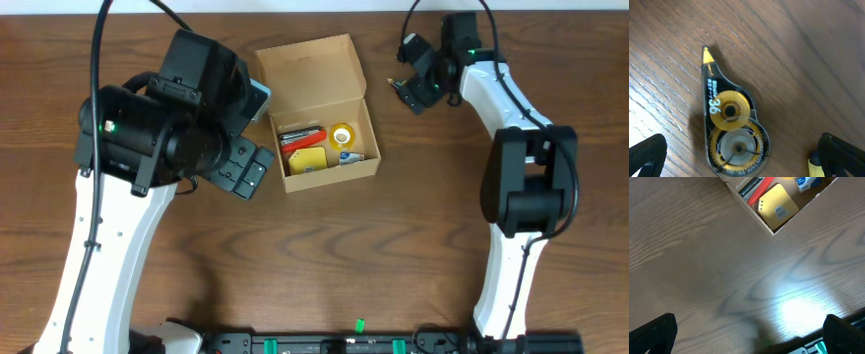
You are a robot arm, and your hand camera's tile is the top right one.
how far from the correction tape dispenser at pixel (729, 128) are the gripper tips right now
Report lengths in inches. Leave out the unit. 0.9
